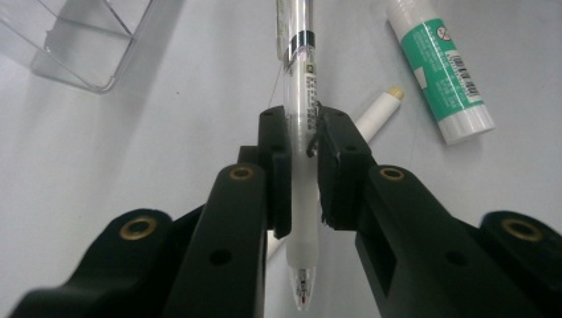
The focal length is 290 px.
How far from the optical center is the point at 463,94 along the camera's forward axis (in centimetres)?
15.5

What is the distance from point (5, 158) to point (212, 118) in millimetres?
128

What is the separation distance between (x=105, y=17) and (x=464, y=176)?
25.2cm

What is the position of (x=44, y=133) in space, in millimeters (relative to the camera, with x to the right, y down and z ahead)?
(-148, -16, 179)

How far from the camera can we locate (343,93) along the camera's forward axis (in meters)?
0.183

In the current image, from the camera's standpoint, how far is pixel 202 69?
0.188 m

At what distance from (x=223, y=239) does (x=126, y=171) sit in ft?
0.462

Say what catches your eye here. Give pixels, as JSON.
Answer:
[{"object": "clear-barrelled ballpoint pen", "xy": [301, 133]}]

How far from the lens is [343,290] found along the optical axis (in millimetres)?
156

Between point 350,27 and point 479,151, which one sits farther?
point 350,27

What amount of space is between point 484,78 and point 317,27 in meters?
0.114

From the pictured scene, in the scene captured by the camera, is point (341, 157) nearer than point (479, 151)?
Yes

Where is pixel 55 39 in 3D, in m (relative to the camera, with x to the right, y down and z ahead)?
(-0.151, -0.080, 0.191)

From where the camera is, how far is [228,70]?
0.187 m

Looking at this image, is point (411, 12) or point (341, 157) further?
point (411, 12)

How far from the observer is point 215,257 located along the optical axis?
5.6 centimetres

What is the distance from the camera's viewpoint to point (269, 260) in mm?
160

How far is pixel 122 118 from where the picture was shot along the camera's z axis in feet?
0.592
